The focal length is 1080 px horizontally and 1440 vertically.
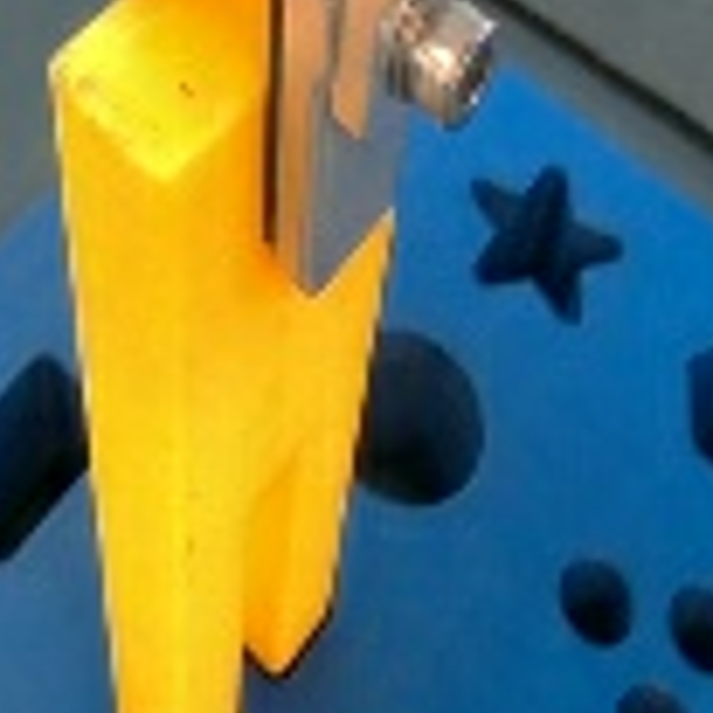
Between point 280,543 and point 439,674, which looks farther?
point 439,674

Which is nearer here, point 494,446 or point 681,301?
point 494,446

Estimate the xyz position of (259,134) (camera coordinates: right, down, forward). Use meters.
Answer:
(-0.012, -0.020, 0.129)

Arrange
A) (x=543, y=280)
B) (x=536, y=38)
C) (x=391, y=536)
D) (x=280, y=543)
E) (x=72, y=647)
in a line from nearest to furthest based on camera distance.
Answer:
(x=280, y=543) < (x=72, y=647) < (x=391, y=536) < (x=543, y=280) < (x=536, y=38)

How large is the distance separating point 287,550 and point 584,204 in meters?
0.160

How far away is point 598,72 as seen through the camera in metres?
0.438

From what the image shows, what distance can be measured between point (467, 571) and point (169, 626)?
10.6 centimetres

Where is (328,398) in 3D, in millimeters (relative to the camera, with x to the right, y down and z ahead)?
(-5, 5, 189)

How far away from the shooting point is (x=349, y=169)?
0.440ft

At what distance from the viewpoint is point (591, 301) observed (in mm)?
318

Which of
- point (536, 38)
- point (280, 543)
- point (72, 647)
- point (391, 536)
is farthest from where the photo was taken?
point (536, 38)

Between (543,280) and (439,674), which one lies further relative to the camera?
(543,280)

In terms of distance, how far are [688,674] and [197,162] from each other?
0.191 meters

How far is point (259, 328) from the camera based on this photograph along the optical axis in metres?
0.153

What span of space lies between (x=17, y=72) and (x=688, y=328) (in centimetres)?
24.5

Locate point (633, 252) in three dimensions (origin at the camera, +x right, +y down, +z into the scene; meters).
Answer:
(0.079, -0.023, 0.329)

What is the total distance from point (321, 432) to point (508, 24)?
0.928ft

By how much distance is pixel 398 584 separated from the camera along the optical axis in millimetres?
267

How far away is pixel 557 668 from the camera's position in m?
0.264

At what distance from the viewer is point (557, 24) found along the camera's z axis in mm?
440

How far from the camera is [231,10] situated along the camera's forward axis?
0.129 m

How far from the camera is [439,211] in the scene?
32.6 cm
